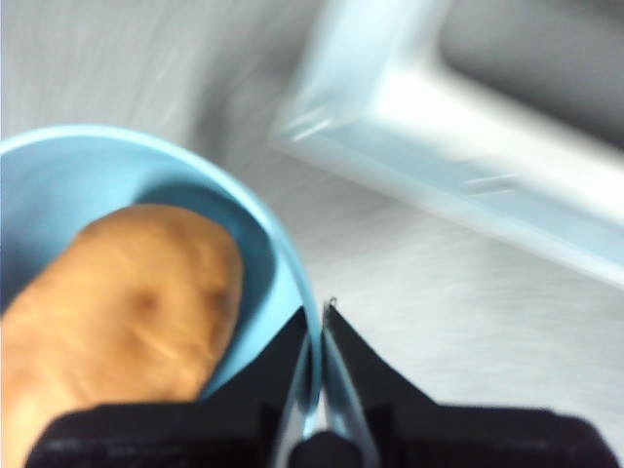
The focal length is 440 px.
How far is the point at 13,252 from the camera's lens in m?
0.142

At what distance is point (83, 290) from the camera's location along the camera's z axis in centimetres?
12.1

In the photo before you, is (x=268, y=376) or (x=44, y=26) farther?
(x=44, y=26)

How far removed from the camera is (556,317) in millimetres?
221

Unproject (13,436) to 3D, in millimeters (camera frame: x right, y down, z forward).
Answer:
(-78, 52, 111)

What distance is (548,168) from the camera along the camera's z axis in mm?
202

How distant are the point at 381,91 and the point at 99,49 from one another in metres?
0.129

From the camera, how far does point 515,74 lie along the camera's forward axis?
0.631 ft

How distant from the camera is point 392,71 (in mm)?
195

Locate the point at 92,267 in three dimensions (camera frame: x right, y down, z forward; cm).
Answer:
(-6.4, 1.0, 12.4)

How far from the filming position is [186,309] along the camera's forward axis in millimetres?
127

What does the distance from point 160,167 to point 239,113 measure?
0.252 ft

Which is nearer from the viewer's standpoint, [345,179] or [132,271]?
[132,271]

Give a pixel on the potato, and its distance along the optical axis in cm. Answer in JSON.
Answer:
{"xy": [117, 301], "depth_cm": 12.2}

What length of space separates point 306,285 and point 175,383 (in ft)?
0.156

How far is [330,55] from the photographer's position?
0.194 m

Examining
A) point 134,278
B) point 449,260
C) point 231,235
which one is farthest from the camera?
point 449,260

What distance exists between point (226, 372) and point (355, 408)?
86 millimetres
